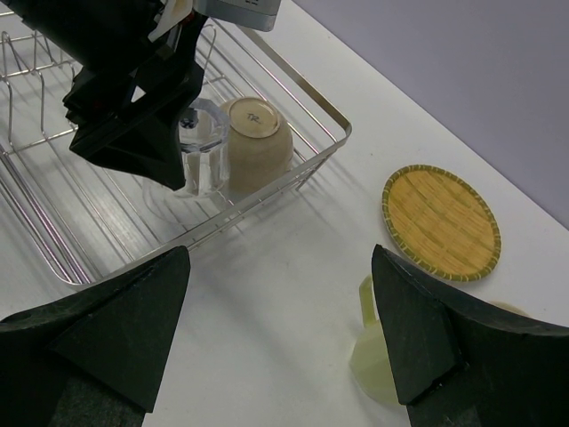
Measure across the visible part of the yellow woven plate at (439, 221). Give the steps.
Real size ~ 17.7 cm
Edge pixels: (392, 175), (489, 272)
Size in the image = sqrt((489 - 392)**2 + (272 - 175)**2) = 137 px
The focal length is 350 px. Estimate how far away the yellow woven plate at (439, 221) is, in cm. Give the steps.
Depth = focal length * real size / size in the image = 350 * 17.7 / 137 = 45.2 cm
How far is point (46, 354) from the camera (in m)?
0.06
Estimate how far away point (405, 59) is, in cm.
59.6
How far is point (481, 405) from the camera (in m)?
0.07
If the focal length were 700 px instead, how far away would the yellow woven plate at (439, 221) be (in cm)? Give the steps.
Depth = focal length * real size / size in the image = 700 * 17.7 / 137 = 90.4 cm
